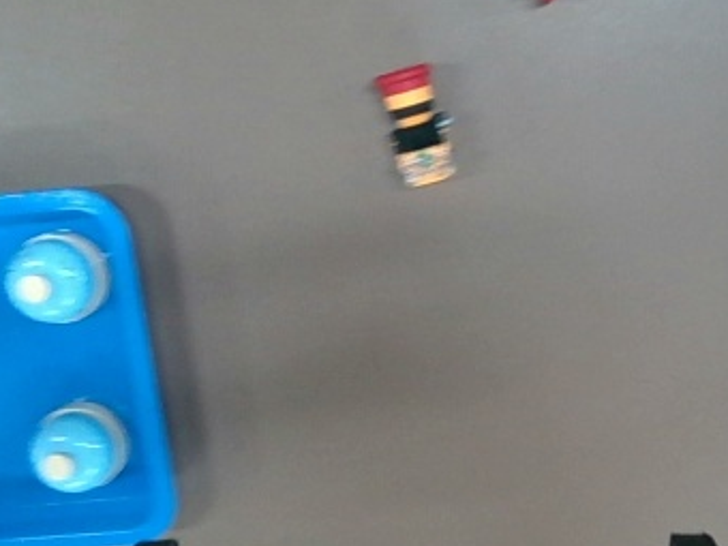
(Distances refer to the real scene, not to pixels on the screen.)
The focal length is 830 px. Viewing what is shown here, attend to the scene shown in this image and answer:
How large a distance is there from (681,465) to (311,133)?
0.358 m

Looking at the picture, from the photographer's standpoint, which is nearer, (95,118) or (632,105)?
(632,105)

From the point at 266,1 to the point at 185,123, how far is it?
3.98 inches

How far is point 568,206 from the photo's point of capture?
1.835 ft

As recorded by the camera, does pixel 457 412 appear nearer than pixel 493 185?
No

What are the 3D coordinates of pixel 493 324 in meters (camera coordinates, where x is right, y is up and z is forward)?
(0.093, -0.036, 0.586)

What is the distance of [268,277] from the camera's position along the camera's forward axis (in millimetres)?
605

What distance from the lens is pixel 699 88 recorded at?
0.528 m

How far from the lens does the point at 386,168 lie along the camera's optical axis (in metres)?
0.574

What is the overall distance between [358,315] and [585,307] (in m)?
0.162

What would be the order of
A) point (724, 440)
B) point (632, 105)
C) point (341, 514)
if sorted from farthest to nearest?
point (341, 514), point (724, 440), point (632, 105)

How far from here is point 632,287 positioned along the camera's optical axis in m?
0.564

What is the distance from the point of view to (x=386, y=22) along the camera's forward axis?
1.814 ft

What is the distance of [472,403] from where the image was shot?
0.601 m

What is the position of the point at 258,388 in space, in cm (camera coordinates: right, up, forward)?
(-7.5, -8.4, 62.5)

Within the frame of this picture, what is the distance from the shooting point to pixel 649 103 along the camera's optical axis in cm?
53.5

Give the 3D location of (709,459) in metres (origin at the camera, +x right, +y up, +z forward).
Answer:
(0.253, -0.137, 0.581)

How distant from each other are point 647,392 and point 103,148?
1.383 ft

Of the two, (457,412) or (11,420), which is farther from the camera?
(11,420)

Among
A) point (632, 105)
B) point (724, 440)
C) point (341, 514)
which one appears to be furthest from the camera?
point (341, 514)

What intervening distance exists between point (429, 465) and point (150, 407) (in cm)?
20.2

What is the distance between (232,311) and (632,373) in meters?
0.291

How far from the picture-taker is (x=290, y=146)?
0.582 metres
